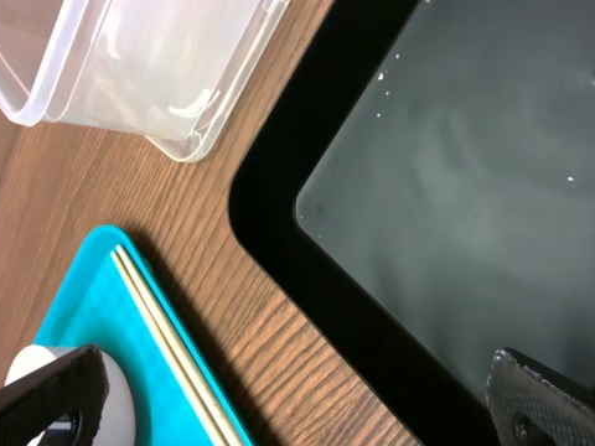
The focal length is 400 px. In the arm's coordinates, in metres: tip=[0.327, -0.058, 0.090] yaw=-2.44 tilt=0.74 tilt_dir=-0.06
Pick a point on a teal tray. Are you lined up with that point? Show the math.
Teal tray: pixel (93, 316)
Going straight down, the gripper lands at: (422, 310)
Gap right in the image: about -0.272 m
Gap up in the image: about -0.032 m
Image right, in the arm's axes = (cos(yaw), sin(yaw)) = (cos(-2.44), sin(-2.44)) = (-0.764, -0.645)
Image up, in the arm's axes = (-sin(yaw), cos(yaw)) = (0.645, -0.764)
Move = gap right * image right + gap up * image up = -0.272 * (-0.764, -0.645) + (-0.032) * (0.645, -0.764) = (0.187, 0.200) m
Target = tip + move = (0.327, -0.058) + (0.187, 0.200) = (0.514, 0.142) m
Distance to move = sqrt(0.187^2 + 0.200^2) = 0.274 m
Lined up (within 0.02 m)? 0.274 >= 0.02, so no
